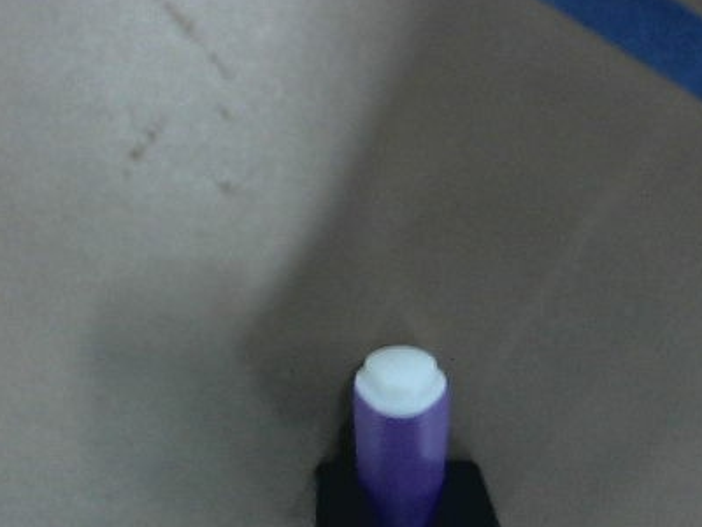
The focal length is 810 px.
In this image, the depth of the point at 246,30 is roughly 5 inches.
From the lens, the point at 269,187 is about 5 inches away.
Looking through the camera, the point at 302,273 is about 5 inches away.
